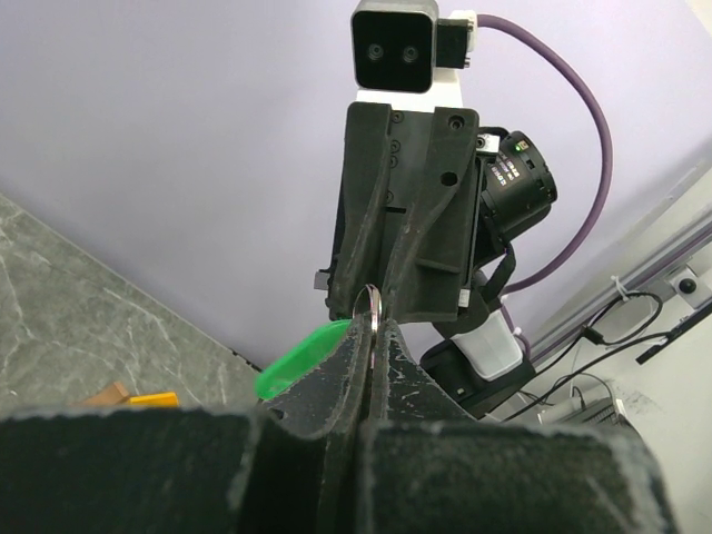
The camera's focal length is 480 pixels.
Operator: Between the surface at (330, 168) and the surface at (491, 167), how far is it? In m, please. Reply in plain English.
Robot: The direct distance between the surface at (491, 167) and the surface at (330, 168) works out to 0.464 m.
Operator: Depth of the surface at (330, 168) from the viewer? In m, please. Reply in plain English.
Robot: The camera depth at the surface at (330, 168) is 0.742 m.
Operator: Need depth of the surface at (354, 334) from the camera. In m, please. Reply in plain English.
Robot: Measured from the camera, the surface at (354, 334) is 0.125 m away.
Operator: What is the distance between the surface at (316, 290) and the surface at (672, 170), measured point to point? In m, please. Reply in plain English.
Robot: Taking depth into account, the surface at (316, 290) and the surface at (672, 170) are 0.618 m apart.
Operator: Which one is less deep in the scene, the surface at (491, 167) or the surface at (401, 389)? Reply in plain English.
Robot: From the camera's viewpoint, the closer of the surface at (491, 167) and the surface at (401, 389) is the surface at (401, 389).
Operator: Not the pixel distance, the real one: how far is the surface at (524, 226) from the surface at (401, 389)? In m, please. Reply in plain English.
Robot: Straight-line distance, the surface at (524, 226) to the surface at (401, 389): 0.276 m.
Operator: Which one is farther, camera-wise: the surface at (524, 226) or the surface at (672, 170)? Reply in plain English.
Robot: Seen from the camera, of the surface at (524, 226) and the surface at (672, 170) the further one is the surface at (672, 170).
